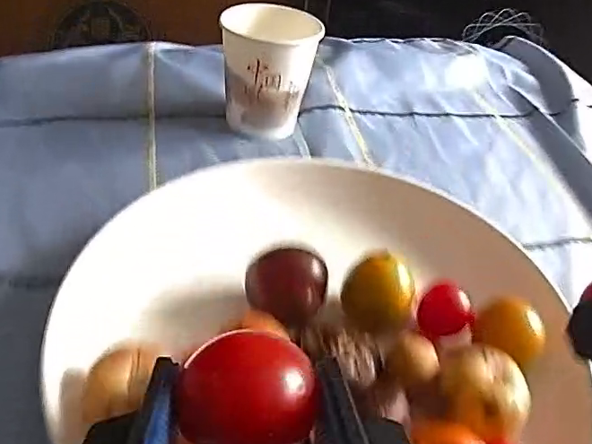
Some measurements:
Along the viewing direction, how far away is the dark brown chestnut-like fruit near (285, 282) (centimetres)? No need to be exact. That's 25 centimetres.
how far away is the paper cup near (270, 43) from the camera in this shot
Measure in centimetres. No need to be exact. Its depth is about 34 centimetres.
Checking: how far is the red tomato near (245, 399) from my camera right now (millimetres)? Depth: 105 millimetres.
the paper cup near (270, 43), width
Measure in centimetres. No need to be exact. Probably around 6 centimetres.
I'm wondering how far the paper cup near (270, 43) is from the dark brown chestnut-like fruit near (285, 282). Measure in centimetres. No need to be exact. About 17 centimetres, straight-line.
